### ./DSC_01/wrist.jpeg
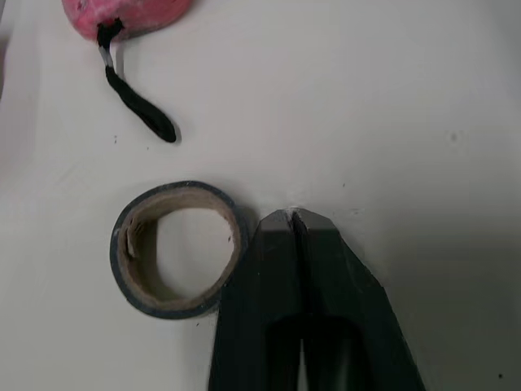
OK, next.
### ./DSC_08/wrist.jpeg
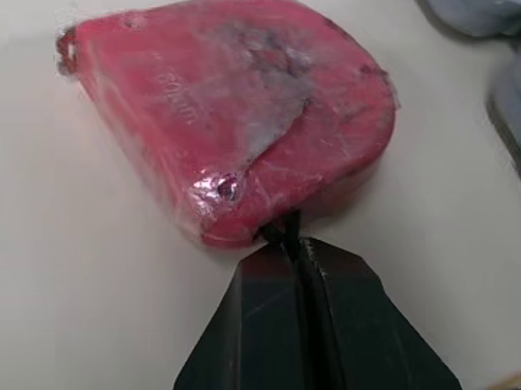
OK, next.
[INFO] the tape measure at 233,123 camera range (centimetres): 10.3
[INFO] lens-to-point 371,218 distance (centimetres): 12.7
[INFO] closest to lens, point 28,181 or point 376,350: point 376,350
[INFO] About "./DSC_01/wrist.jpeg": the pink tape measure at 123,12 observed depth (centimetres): 13.0
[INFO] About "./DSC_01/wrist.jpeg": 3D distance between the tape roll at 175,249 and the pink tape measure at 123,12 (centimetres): 10.1
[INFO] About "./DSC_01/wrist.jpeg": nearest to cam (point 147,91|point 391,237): point 391,237
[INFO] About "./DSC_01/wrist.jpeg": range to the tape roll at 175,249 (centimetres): 10.2
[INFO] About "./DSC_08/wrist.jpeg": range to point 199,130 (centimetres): 10.1
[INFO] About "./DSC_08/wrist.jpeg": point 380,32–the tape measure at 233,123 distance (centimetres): 7.2
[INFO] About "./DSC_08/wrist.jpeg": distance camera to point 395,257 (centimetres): 12.5
